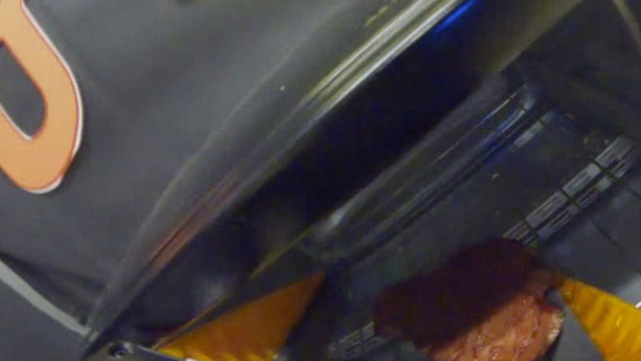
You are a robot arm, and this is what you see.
<question>closer one? the spot at pixel 410,191 / the spot at pixel 173,80
Use a full sentence.</question>
<answer>Looking at the spot at pixel 410,191 and the spot at pixel 173,80, what sits nearer the lens is the spot at pixel 410,191.</answer>
<question>At what distance from the camera does the spot at pixel 533,198 appear? Use a full sentence.</question>
<answer>Relative to the camera, the spot at pixel 533,198 sits at a depth of 193mm.</answer>
<question>Does the spot at pixel 633,291 sit beyond the 270mm mark from the camera? (yes/no)</question>
<answer>No</answer>
<question>Looking at this photo, would you say the spot at pixel 554,175 is nearer to the camera than the spot at pixel 268,329? (yes/no)</question>
<answer>No</answer>
<question>Could you estimate how far the spot at pixel 208,349 is from the camera? Tell me briefly.</question>
<answer>The scene depth at the spot at pixel 208,349 is 103mm.</answer>
<question>Calculate the distance from the spot at pixel 268,329 to the spot at pixel 633,291. Use a full sentence.</question>
<answer>Going straight from the spot at pixel 268,329 to the spot at pixel 633,291 covers 137mm.</answer>
